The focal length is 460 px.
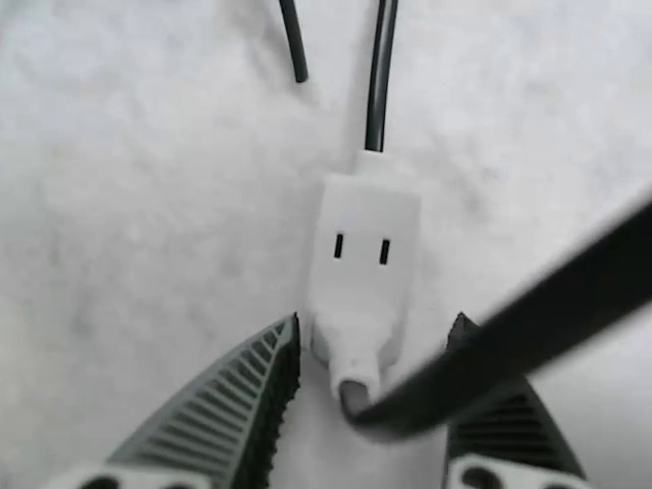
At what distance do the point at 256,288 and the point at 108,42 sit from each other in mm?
74

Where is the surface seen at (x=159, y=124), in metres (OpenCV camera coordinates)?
(-0.041, -0.030, 0.122)

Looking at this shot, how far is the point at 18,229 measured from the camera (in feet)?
0.429

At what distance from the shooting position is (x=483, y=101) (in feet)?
0.383

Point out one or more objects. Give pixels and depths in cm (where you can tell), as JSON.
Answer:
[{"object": "white outlet socket", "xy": [364, 267], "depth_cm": 11.2}, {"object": "thick black cable", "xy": [530, 326]}, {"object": "black cord", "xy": [379, 71]}]

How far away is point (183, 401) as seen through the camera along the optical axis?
0.307 ft

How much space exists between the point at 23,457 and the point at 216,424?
96 millimetres

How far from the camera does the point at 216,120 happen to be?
0.397ft

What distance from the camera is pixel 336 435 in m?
0.136

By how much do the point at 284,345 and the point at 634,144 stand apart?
101 mm

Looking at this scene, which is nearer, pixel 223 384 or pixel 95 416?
pixel 223 384

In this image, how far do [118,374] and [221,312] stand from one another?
3.7 centimetres

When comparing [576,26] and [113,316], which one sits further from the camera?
[113,316]

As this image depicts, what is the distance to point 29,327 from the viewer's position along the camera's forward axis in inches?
5.37

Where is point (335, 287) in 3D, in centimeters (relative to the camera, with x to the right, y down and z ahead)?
(0.5, 1.2, 11.2)

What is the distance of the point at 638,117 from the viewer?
0.380 ft

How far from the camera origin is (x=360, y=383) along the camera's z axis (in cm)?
9.7
